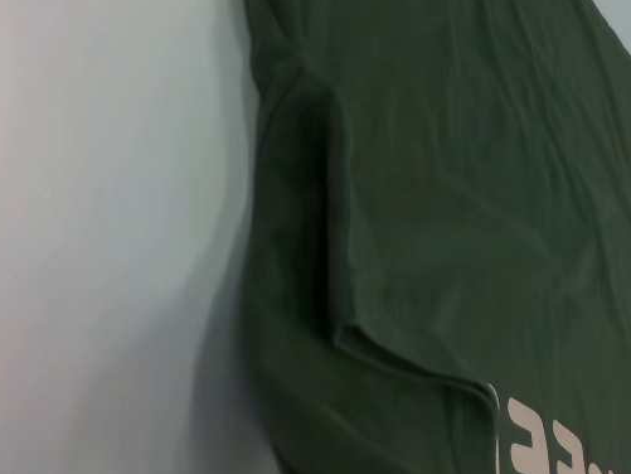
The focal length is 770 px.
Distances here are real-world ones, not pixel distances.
* **range point [270, 284] to point [328, 352]:** 31 mm
* **farther from lens, point [577, 35] or point [205, 4]:** point [577, 35]
* **closest between point [533, 117] and point [316, 4]:** point [316, 4]
* **measured depth of point [256, 451]:** 219 mm
* **point [328, 352] depth value:** 250 mm
* **sensor-to-point [270, 284] distance:** 239 mm
